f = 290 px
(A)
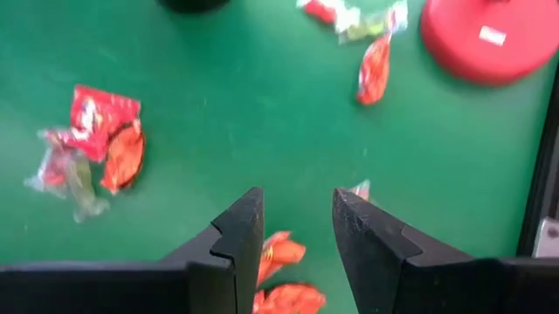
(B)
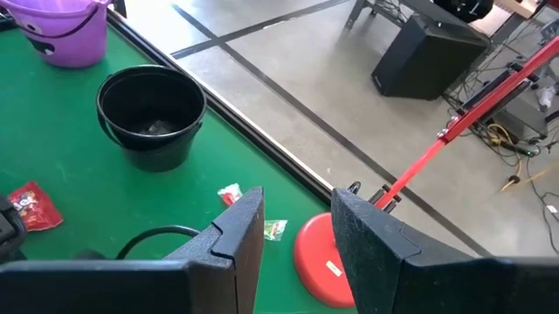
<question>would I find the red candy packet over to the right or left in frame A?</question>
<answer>Right.</answer>
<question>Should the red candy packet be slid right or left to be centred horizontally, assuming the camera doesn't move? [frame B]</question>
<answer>Right.</answer>
